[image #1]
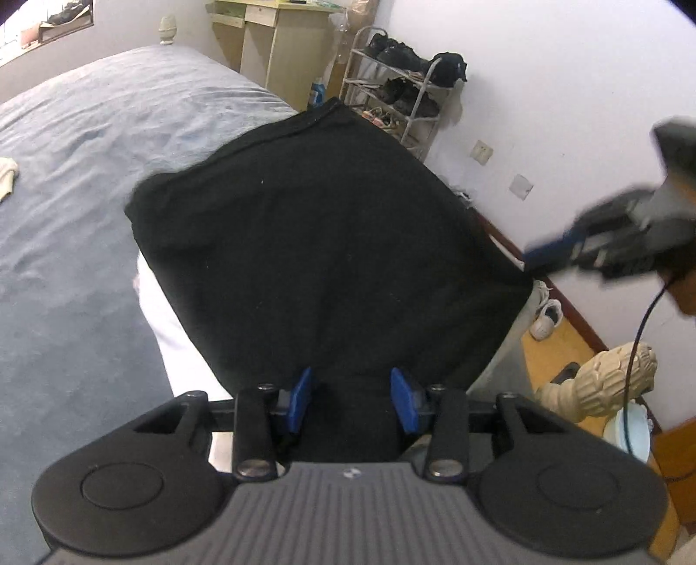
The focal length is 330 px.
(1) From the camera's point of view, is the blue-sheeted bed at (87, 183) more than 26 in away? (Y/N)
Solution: N
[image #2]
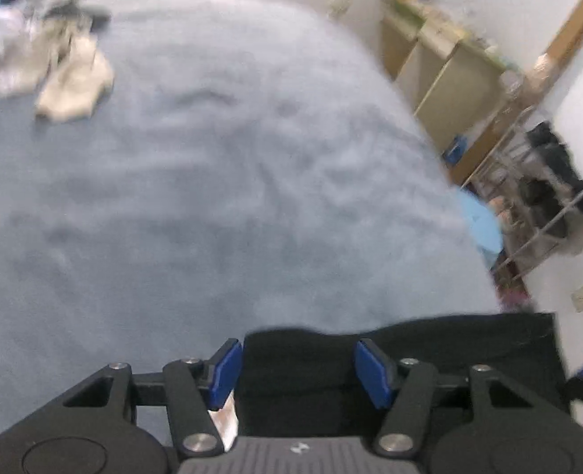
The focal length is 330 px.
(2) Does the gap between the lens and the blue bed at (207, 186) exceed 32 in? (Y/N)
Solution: N
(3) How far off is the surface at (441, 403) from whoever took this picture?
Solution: 3 in
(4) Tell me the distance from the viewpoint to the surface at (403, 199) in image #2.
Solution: 18 in
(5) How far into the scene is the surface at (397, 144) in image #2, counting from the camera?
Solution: 22 in
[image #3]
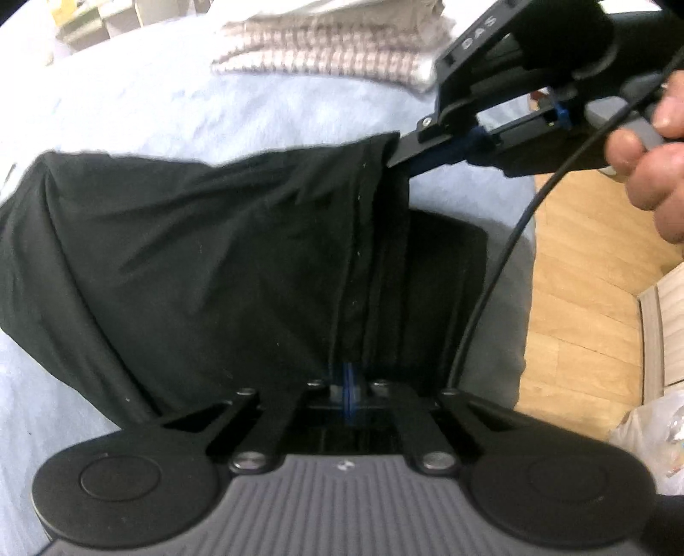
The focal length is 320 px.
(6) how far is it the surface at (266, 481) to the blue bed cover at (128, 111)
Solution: 17 in
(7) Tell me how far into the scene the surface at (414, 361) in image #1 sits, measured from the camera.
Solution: 7 in
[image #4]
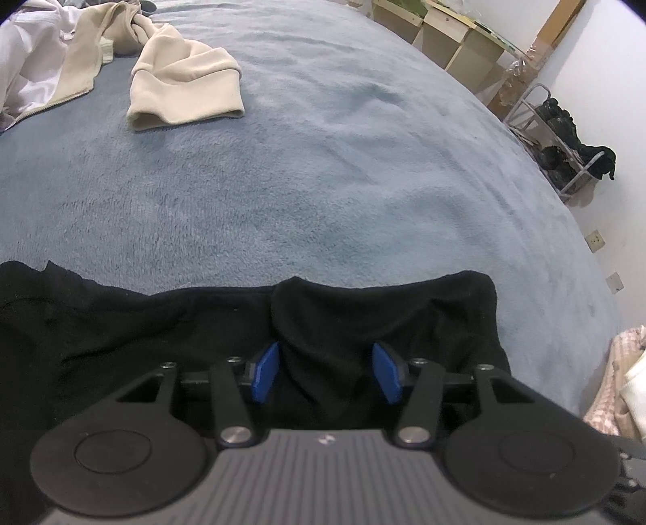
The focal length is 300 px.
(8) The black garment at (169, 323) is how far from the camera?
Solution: 5 in
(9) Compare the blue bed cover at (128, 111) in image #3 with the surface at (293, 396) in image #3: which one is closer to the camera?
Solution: the surface at (293, 396) in image #3
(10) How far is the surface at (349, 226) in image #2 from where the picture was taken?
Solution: 15 in
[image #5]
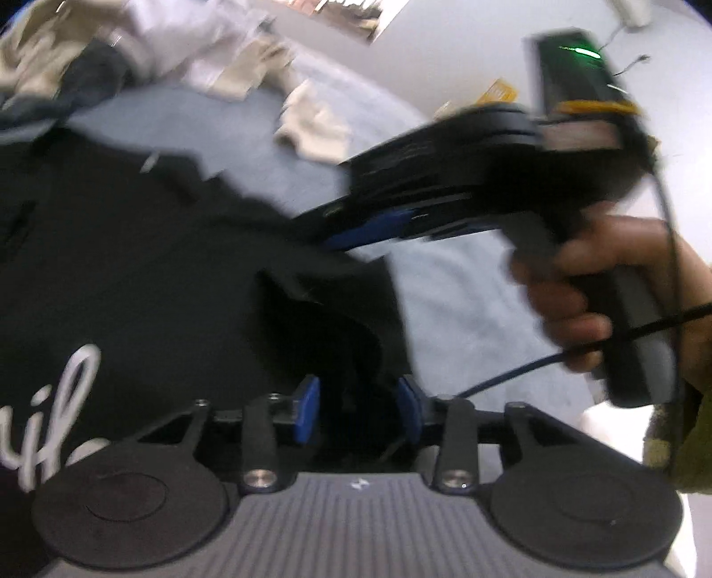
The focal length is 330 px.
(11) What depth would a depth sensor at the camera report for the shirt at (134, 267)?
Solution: 7 in
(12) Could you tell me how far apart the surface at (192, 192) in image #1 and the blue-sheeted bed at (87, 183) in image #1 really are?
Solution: 14 in
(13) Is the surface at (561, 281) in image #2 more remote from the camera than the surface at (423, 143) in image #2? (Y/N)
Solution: Y
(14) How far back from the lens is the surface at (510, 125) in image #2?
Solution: 47 in
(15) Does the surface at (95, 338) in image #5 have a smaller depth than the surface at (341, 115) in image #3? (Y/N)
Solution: Y
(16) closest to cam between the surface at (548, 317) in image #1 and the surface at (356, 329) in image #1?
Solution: the surface at (356, 329) in image #1
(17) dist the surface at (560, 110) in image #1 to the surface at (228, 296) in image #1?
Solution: 49 in
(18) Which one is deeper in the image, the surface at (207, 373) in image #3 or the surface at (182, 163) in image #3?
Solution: the surface at (182, 163) in image #3
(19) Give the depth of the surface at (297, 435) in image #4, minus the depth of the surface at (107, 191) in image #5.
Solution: -5 in
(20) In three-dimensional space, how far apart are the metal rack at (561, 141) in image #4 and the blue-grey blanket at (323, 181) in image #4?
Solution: 52 in
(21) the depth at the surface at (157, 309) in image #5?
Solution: 7 in
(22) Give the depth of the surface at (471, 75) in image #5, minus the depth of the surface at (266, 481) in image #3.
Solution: 64 in
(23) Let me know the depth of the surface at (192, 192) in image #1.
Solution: 7 in
